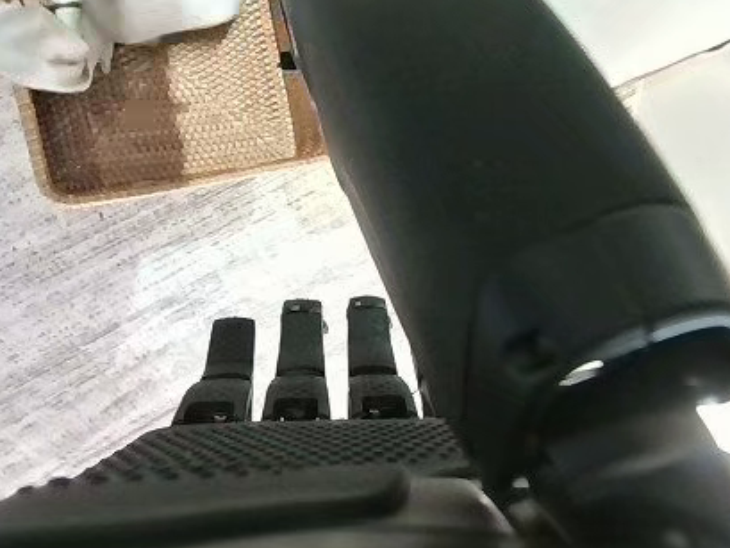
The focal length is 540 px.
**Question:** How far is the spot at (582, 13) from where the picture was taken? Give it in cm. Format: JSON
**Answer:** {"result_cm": 54.0}

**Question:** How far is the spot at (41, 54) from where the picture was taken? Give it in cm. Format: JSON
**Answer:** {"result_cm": 46.9}

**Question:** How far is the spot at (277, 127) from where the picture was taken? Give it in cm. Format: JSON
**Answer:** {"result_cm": 67.8}

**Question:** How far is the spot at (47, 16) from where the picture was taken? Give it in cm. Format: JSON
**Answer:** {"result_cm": 46.8}

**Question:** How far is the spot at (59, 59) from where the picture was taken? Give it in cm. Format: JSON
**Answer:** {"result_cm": 47.7}

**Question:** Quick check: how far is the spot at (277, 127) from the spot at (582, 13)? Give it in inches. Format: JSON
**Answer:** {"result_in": 14.4}

